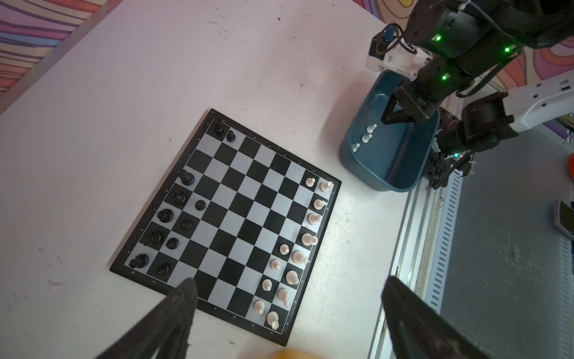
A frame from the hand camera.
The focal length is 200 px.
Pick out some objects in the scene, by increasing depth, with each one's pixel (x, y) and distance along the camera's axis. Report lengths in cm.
1. black chess piece: [141, 260]; 28.5 cm
2. black chess piece: [163, 269]; 29.5 cm
3. black chess piece: [166, 215]; 30.0 cm
4. black chess piece: [172, 243]; 30.2 cm
5. white chess piece: [259, 305]; 31.1 cm
6. white chess piece: [272, 318]; 31.2 cm
7. black chess piece: [187, 178]; 31.2 cm
8. white chess piece: [283, 294]; 32.1 cm
9. white chess piece: [291, 278]; 32.2 cm
10. white chess piece: [298, 257]; 33.6 cm
11. white chess piece: [307, 239]; 34.1 cm
12. black and white chessboard: [238, 214]; 34.2 cm
13. white chess piece: [313, 218]; 36.0 cm

